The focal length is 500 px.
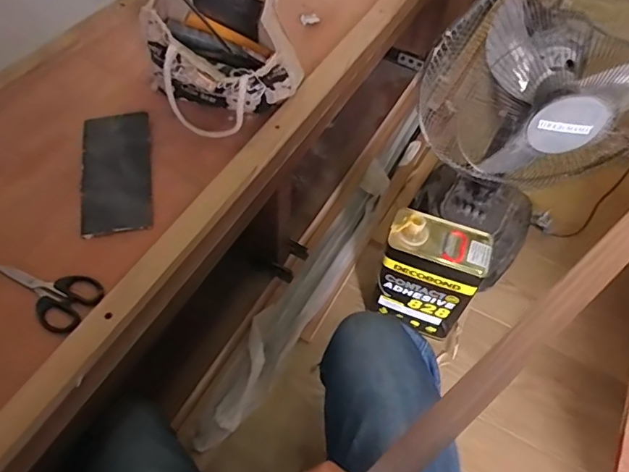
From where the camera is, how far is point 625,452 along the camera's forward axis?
1.524 ft

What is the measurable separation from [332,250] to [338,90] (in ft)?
1.211

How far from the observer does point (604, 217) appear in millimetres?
1200

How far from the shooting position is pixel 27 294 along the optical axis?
1.731ft

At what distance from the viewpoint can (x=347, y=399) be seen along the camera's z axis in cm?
59.8

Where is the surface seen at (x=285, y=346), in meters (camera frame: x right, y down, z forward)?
(-0.052, 0.202, 0.911)

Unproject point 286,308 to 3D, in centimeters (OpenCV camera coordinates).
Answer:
(-5.2, 14.1, 96.5)

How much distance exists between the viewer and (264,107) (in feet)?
2.352

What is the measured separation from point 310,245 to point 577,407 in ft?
1.991

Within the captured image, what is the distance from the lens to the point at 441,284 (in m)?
0.827

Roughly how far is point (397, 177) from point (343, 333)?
63.4 centimetres

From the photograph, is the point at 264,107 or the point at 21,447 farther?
the point at 264,107

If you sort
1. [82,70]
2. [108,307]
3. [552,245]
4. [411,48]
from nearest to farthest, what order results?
[108,307]
[82,70]
[552,245]
[411,48]

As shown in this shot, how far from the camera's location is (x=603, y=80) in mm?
727

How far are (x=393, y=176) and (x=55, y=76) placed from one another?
29.36 inches

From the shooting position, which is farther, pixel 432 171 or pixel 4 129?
pixel 432 171

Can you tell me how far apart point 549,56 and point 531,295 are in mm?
517

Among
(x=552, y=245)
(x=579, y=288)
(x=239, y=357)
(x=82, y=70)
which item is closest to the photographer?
(x=579, y=288)

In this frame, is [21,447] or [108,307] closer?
[21,447]

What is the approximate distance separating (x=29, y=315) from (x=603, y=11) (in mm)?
2128

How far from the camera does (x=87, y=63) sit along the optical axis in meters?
0.755

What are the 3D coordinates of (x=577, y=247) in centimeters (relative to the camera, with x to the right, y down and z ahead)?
(61.9, 2.7, 115.6)

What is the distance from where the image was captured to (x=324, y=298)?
0.969 m
